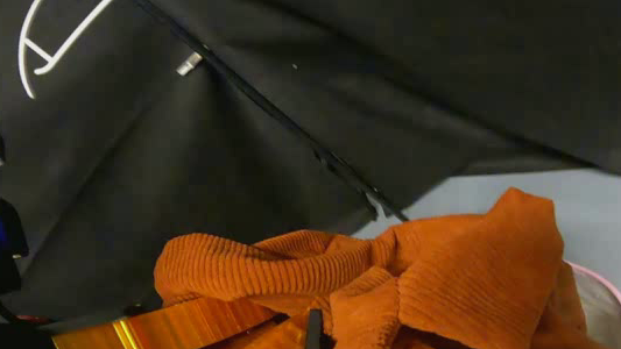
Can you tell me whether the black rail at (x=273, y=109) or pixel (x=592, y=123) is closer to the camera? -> Pixel (x=592, y=123) sits closer.
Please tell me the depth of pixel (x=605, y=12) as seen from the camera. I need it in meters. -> 0.384 meters or so.
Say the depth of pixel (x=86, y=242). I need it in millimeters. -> Maybe 738 millimeters.
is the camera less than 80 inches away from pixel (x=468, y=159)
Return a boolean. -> true
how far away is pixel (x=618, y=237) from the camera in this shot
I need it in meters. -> 0.593 meters or so.
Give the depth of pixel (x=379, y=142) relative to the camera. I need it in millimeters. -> Looks like 1069 millimeters.
